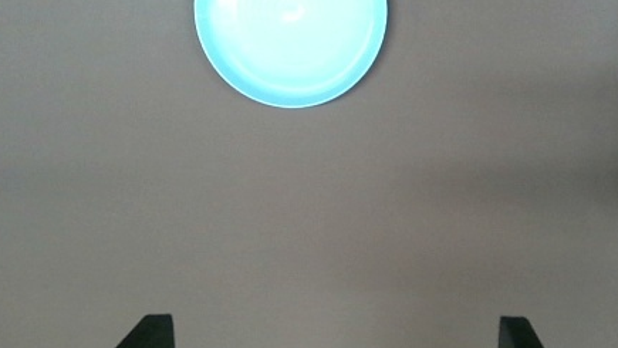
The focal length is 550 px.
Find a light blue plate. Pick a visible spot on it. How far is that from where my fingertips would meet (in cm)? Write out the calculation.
Where the fingertips would meet: pixel (336, 347), depth ≈ 16.4 cm
Light blue plate: pixel (291, 6), depth ≈ 54.0 cm
Ahead = object depth - fingertip depth = 54.0 - 16.4 = 37.6 cm
Right of the fingertips ≈ -6.7 cm
Down from the fingertips ≈ -19.3 cm
Straight-line distance = sqrt(ahead^2 + right^2 + down^2) = sqrt(37.6^2 + (-6.7)^2 + (-19.3)^2) = 42.8 cm
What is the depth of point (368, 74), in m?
0.56
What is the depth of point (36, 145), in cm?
59.2
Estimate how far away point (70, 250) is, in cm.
61.5
